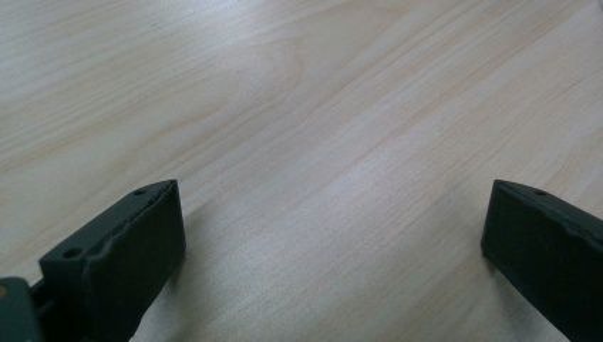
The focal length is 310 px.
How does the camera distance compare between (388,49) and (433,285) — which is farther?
(388,49)

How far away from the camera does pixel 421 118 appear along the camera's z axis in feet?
0.402

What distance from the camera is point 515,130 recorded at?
12.0 cm

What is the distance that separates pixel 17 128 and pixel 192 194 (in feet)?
0.258

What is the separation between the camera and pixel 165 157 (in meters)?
0.115

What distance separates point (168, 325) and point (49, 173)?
0.073 m

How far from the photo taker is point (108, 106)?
0.412ft

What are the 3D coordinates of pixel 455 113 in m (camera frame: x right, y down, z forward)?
(0.062, -0.023, 0.124)

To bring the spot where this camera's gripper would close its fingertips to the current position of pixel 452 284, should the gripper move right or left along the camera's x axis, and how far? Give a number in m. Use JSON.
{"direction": "right", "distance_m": 0.037}

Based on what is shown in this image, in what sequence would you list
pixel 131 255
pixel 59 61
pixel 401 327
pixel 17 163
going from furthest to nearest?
pixel 59 61
pixel 17 163
pixel 401 327
pixel 131 255

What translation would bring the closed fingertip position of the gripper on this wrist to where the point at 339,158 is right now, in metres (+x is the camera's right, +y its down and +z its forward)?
(0.004, -0.012, 0.001)

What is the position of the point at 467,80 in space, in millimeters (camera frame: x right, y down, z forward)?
(71, -39, 132)

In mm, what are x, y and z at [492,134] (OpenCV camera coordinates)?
(74, -14, 119)

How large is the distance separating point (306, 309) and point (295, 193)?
38mm

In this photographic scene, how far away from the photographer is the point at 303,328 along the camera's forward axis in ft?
0.294

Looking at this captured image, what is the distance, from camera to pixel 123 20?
149mm

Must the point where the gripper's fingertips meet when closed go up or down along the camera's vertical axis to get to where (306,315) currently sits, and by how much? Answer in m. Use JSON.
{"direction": "down", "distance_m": 0.035}

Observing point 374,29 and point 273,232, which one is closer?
point 273,232

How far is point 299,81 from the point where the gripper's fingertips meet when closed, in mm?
50

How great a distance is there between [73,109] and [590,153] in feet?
0.667

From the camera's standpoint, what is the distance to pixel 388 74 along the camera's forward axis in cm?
13.3

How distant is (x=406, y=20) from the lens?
0.148 metres

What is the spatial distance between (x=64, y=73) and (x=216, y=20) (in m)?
0.071

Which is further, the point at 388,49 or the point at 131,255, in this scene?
the point at 388,49

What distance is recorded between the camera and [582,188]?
109mm

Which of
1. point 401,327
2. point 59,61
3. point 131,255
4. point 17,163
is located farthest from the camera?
point 59,61

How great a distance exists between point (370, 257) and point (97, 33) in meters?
0.157
